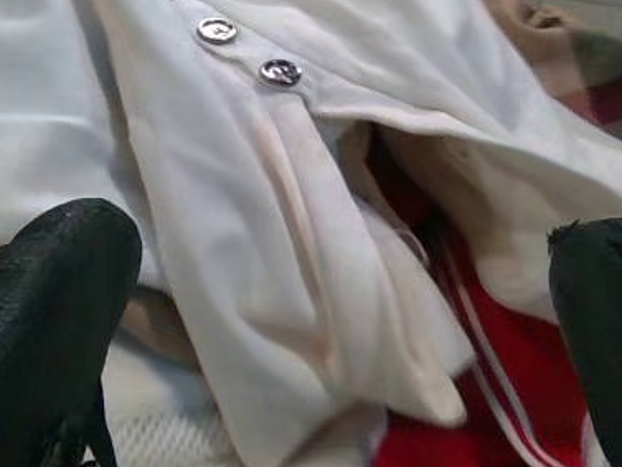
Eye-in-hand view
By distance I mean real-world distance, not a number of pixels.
distance from the spot at pixel <405, 88> to the spot at pixel <53, 426>:
13.3 centimetres.
range to the white shirt at <248, 109>:
16.2 centimetres.
measured depth of the spot at pixel <84, 337>:
8.4 centimetres.
shallower of the spot at pixel <405, 88> and the spot at pixel <53, 426>:
The spot at pixel <53, 426>.
depth at the spot at pixel <106, 283>:
9.2 centimetres.
far object the spot at pixel <358, 258> vs the spot at pixel <464, 332>:
The spot at pixel <464, 332>.
